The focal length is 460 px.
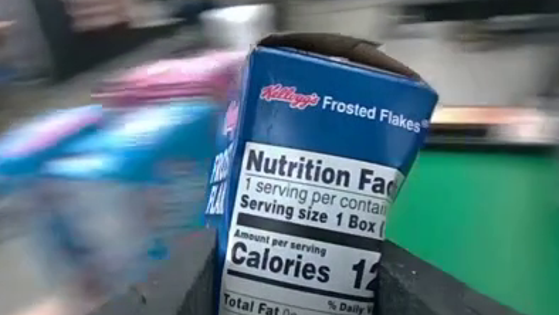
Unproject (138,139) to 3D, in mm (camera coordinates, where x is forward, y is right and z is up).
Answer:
(213, -67, 8)

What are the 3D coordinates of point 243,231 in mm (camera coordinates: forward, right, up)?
(86, -7, -14)

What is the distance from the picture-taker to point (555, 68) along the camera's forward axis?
599 millimetres

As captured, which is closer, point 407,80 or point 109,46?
point 407,80

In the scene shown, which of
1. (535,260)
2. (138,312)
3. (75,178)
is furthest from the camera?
(535,260)

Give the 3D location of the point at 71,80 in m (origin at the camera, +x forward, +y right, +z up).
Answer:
(3.811, -1.784, 0.663)

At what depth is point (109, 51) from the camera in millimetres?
4028

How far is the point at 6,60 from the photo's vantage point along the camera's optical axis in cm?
344.5

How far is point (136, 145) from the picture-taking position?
0.692 ft

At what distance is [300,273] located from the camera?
0.084 meters

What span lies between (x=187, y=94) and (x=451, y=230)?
0.374 metres

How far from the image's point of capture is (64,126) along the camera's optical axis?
0.874 feet

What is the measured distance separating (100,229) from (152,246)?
0.027m

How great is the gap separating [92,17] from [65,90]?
0.680 m

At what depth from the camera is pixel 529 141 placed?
0.651m

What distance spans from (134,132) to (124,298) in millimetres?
163

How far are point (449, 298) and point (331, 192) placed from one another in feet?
0.086

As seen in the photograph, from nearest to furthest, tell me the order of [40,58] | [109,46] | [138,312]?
[138,312], [40,58], [109,46]

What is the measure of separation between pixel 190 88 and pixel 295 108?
0.217 metres

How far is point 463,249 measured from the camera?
1.665 ft

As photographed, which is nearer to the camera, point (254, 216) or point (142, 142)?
point (254, 216)

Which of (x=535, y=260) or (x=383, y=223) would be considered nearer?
(x=383, y=223)

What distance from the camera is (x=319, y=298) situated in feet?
0.277
